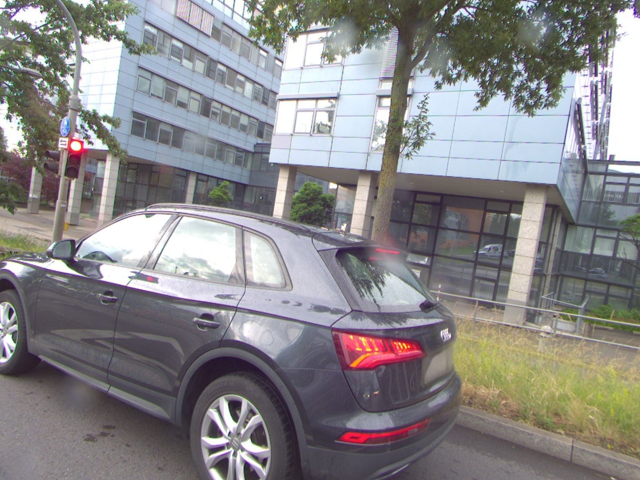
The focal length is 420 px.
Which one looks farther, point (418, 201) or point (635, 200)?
point (635, 200)

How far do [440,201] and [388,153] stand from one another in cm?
2018

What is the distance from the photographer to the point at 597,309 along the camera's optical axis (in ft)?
78.5

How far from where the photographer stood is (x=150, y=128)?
131ft

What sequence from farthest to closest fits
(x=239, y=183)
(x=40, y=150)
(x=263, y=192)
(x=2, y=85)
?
1. (x=263, y=192)
2. (x=239, y=183)
3. (x=40, y=150)
4. (x=2, y=85)

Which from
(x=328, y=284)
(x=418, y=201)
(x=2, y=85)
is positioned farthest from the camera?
(x=418, y=201)

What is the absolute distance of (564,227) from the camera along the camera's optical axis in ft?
86.2

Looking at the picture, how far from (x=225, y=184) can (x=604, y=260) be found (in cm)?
2863

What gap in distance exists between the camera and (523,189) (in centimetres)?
1758

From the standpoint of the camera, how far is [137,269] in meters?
2.98

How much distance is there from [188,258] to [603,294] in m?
30.7

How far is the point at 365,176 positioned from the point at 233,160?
82.3ft

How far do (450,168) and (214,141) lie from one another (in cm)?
2888

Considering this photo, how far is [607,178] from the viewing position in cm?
2725

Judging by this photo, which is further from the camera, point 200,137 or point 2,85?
point 200,137

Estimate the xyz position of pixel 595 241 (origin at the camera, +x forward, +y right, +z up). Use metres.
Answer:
(27.38, 17.87, -0.10)

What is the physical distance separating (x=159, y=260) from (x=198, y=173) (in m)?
38.6

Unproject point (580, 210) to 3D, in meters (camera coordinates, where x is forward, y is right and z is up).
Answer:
(27.95, 17.28, 1.89)

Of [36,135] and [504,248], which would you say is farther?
[504,248]

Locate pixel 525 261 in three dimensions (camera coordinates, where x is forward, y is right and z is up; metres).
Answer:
(16.24, 7.92, -0.81)

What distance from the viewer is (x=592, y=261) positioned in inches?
1080

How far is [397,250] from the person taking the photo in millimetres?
2867

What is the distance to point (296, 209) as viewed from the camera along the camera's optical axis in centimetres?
2955
